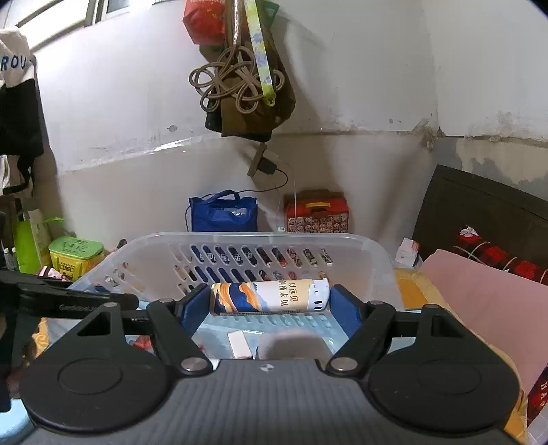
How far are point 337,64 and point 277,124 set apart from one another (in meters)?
0.440

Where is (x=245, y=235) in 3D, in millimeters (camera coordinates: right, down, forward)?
(-28, 5, 263)

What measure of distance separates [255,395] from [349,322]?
6.7 centimetres

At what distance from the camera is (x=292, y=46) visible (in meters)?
0.812

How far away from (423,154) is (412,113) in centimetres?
20.4

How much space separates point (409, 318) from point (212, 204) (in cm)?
88.8

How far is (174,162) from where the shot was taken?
919 mm

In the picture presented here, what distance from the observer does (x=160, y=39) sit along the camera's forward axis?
0.732 meters

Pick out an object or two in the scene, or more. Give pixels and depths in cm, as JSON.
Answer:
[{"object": "pink cushion", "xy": [478, 300], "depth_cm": 50.9}, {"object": "printed cylinder", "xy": [271, 296], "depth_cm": 12.3}]

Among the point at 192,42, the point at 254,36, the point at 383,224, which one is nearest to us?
the point at 254,36

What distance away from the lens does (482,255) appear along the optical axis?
2.013ft

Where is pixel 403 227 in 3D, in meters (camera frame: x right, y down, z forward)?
(0.646, -0.011, 1.136)

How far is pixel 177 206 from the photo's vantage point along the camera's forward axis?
97.9cm

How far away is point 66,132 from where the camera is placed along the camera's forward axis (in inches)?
31.17

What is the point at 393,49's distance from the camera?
83.0 cm

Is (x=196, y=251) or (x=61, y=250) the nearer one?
(x=196, y=251)

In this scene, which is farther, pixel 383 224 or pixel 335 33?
pixel 383 224

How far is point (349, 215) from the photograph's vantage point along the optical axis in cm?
108.4
